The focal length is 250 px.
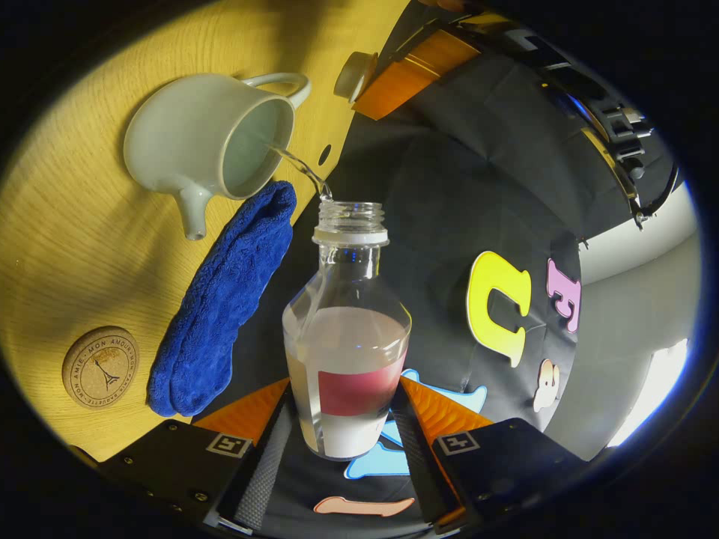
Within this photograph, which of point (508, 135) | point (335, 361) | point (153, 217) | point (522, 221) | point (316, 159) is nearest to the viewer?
point (335, 361)

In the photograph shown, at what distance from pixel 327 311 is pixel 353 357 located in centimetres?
2.1

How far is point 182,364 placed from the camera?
166 millimetres

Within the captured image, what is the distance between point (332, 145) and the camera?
0.441m

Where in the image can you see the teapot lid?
(352, 75)

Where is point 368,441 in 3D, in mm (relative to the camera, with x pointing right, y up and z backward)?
(8, -118, -109)

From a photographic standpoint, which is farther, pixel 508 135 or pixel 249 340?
pixel 508 135

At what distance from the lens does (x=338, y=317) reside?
8.5cm

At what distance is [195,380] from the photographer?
0.617ft

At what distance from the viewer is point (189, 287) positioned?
186 millimetres

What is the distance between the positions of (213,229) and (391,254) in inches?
14.10

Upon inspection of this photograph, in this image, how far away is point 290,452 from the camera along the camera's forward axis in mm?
327

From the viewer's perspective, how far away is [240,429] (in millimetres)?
66

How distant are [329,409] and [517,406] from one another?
762mm

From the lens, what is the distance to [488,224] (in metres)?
0.621

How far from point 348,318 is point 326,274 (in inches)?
0.86

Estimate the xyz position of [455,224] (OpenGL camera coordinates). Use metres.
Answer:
(0.243, 0.127, -0.557)

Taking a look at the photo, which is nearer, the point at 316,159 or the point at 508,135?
the point at 316,159
